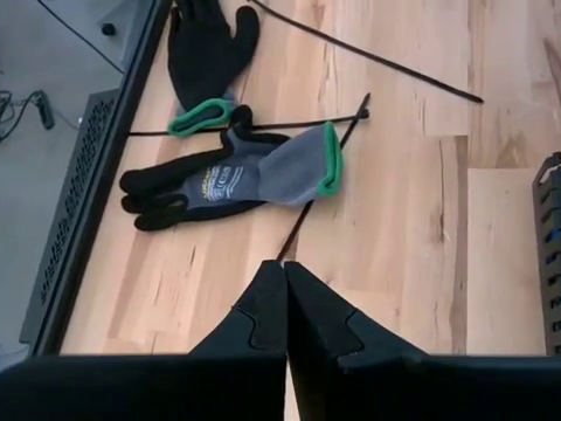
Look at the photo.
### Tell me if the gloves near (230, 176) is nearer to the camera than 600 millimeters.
yes

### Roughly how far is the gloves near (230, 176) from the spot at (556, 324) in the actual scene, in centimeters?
27.2 centimeters

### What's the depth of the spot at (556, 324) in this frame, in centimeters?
25.0 centimeters

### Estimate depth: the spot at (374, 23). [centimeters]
39.7 centimeters

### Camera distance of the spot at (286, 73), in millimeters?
408 millimeters

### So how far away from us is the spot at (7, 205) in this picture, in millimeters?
1742 millimeters

